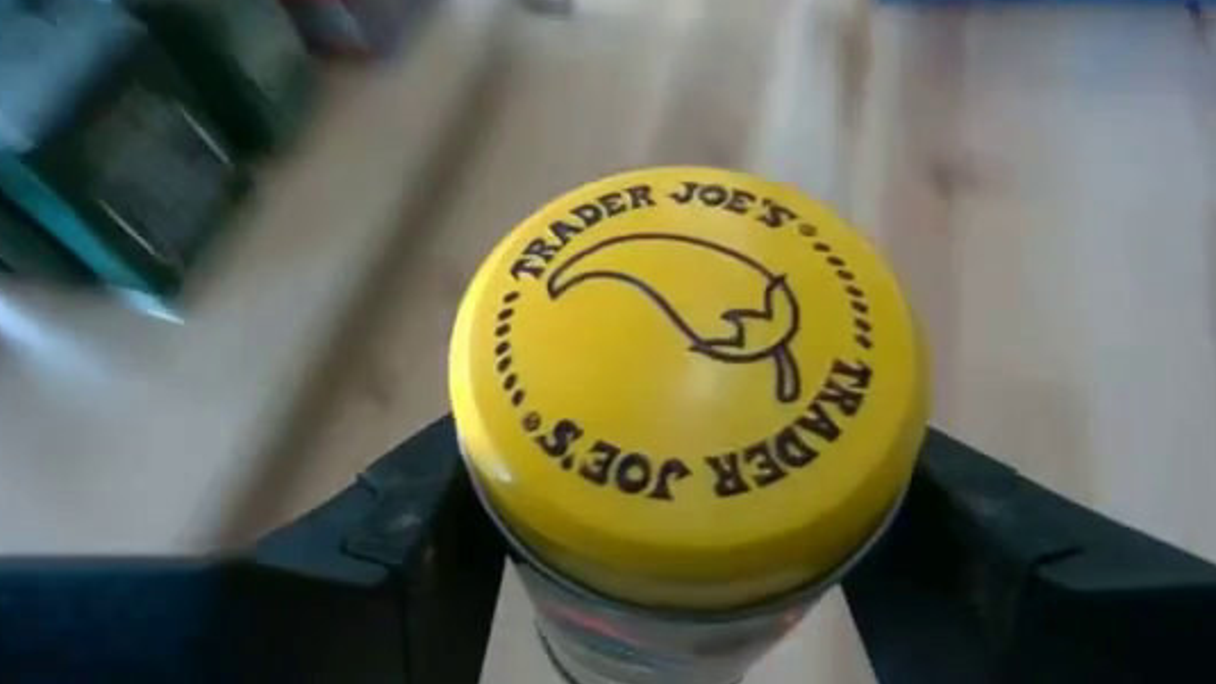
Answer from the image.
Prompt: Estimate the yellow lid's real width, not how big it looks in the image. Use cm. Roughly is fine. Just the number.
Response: 4

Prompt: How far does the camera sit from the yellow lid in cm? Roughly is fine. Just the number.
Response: 7

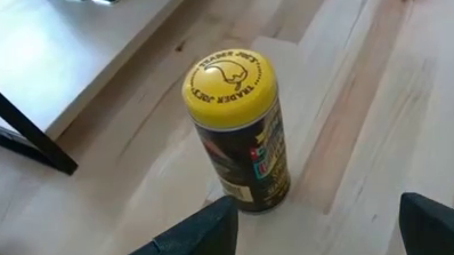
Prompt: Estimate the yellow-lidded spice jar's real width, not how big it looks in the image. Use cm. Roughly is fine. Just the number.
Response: 4

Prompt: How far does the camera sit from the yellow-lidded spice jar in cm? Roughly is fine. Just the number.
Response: 18

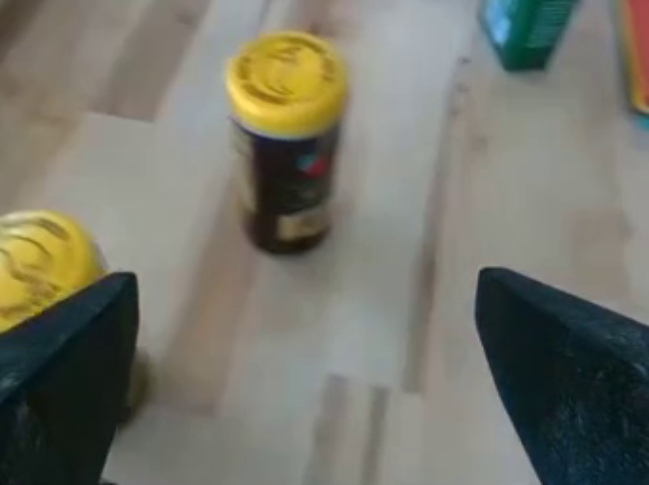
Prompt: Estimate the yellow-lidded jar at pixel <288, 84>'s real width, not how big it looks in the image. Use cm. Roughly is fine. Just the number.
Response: 4

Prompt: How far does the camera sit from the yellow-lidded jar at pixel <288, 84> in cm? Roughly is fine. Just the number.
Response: 24

